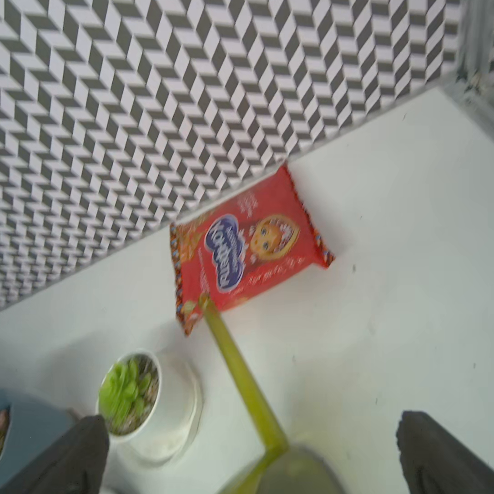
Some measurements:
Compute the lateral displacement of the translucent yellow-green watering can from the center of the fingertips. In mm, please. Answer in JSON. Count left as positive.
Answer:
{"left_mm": -60}
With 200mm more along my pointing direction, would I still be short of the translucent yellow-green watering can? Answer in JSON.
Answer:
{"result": false}
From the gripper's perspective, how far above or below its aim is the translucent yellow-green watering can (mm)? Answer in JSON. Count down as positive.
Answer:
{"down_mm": 244}
